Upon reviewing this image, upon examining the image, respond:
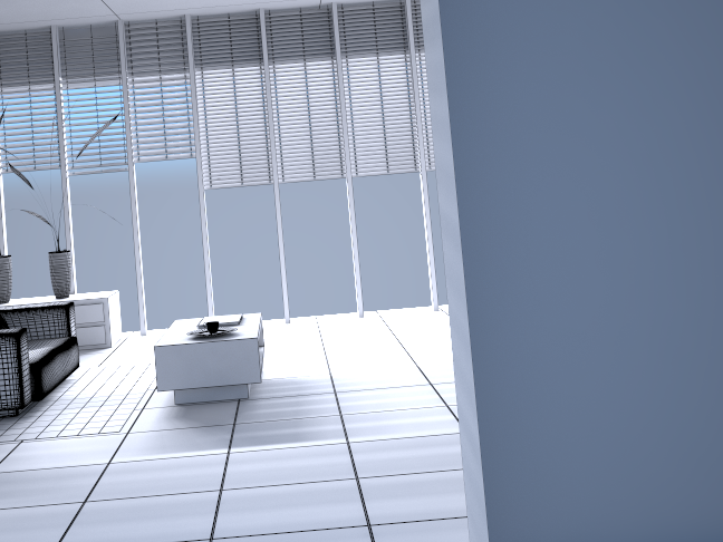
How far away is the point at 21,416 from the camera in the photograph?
20.5 feet

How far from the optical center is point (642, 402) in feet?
11.3

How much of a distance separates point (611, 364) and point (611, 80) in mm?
946

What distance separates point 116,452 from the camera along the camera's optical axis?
5255 mm

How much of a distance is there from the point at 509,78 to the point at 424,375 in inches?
142

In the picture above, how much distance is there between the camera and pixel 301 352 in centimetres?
786

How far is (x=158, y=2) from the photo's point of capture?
28.0 ft

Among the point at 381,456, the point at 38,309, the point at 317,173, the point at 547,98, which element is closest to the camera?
the point at 547,98

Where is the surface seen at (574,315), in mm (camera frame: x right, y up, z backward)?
(704, -139, -3394)

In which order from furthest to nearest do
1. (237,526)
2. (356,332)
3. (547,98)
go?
(356,332) → (237,526) → (547,98)

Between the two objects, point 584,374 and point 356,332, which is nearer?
point 584,374

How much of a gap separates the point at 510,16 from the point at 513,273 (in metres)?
0.87

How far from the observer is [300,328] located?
361 inches

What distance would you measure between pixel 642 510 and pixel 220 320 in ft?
13.1

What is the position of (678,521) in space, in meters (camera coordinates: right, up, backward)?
(1.04, -0.81, -3.48)

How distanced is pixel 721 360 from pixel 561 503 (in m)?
0.71

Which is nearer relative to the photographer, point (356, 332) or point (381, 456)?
point (381, 456)

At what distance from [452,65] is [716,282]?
3.74 ft

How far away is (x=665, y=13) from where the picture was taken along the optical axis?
3.33 meters

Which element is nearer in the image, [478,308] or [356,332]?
[478,308]

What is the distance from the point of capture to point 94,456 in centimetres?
520

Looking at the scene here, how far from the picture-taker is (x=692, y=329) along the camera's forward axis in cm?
343

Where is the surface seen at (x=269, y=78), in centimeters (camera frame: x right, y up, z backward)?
(-88, 185, -932)
